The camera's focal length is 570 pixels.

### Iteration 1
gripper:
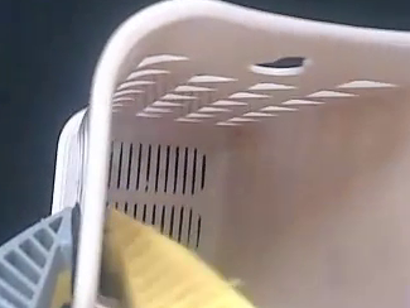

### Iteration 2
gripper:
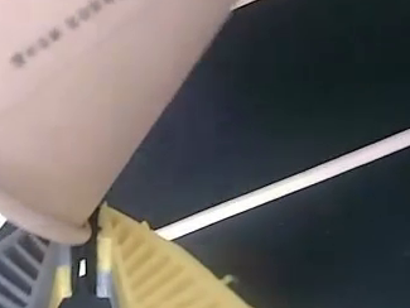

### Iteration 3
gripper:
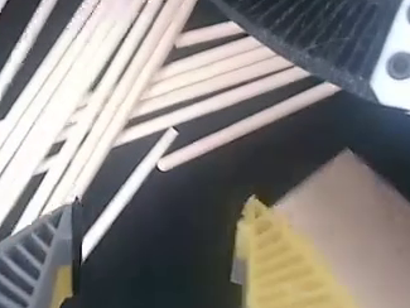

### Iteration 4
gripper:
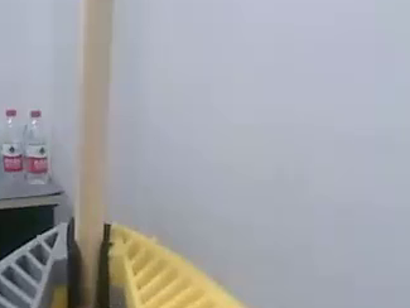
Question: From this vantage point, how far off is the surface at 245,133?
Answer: 0.993 metres.

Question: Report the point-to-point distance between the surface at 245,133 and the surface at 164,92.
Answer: 0.272 metres.

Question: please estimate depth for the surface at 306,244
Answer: 0.891 metres.

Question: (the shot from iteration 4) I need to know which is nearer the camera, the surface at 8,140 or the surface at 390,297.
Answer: The surface at 390,297.

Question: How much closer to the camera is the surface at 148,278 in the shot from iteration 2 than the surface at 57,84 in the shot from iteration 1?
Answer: 0.182 metres.

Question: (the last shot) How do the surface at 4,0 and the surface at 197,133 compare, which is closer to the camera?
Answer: The surface at 197,133.

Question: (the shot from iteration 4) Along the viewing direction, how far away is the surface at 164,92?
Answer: 1.199 metres.

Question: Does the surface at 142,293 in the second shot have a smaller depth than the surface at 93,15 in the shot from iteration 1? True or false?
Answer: True.

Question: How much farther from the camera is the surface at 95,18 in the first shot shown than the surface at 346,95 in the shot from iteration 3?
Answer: 0.052 metres.

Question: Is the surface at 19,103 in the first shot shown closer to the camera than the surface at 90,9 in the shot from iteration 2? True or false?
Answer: False.

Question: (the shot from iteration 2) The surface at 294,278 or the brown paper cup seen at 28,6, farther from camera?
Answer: The surface at 294,278.

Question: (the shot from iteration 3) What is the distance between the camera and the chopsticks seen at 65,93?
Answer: 0.250 metres.

